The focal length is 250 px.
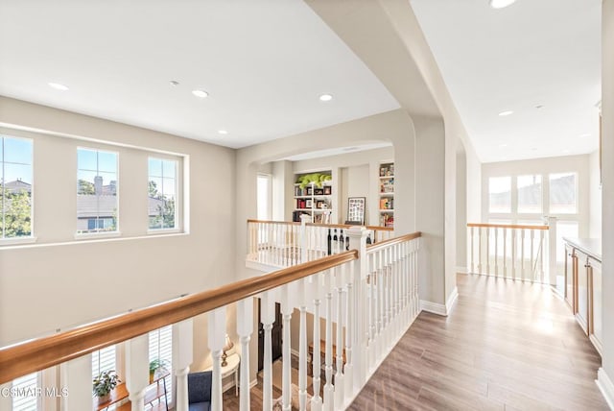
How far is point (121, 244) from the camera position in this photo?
13.0ft

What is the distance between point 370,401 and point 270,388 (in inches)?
36.9

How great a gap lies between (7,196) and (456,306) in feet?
18.9

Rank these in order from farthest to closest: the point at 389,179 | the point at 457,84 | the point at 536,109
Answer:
the point at 389,179
the point at 536,109
the point at 457,84

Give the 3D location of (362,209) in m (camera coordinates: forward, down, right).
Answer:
(6.20, 0.11, 1.35)

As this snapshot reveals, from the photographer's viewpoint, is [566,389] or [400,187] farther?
[400,187]

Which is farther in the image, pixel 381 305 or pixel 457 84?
pixel 457 84

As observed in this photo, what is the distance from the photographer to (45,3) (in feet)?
5.49

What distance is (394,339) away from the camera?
2350 mm

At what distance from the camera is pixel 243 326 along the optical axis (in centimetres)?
100

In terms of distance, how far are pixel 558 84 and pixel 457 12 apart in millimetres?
1888

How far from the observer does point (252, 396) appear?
12.8 ft

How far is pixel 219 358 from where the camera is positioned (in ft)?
2.97

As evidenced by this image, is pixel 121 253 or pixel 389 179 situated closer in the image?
pixel 121 253

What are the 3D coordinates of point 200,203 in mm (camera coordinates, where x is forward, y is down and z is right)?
(5035, -48, -2126)

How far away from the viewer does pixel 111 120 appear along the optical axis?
3863 millimetres

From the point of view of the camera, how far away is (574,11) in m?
1.75

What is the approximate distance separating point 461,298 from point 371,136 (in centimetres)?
256

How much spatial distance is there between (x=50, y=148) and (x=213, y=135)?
87.8 inches

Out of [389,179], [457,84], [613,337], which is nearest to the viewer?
[613,337]

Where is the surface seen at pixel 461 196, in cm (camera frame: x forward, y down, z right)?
(455, -16, 278)

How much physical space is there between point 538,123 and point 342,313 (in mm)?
4462

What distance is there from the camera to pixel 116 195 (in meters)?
4.08
